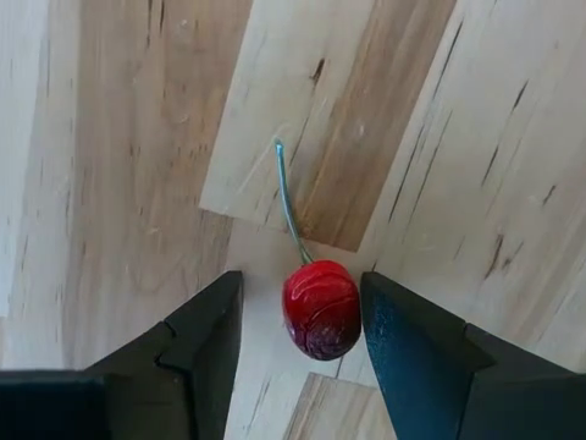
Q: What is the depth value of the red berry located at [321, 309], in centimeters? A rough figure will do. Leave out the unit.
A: 10
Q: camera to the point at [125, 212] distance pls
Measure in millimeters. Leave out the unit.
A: 101
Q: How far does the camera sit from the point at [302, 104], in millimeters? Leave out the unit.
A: 96
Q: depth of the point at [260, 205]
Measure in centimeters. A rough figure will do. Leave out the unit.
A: 10
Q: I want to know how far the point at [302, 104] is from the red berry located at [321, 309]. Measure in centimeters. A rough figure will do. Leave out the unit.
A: 5
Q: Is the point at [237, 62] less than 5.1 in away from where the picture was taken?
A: Yes.
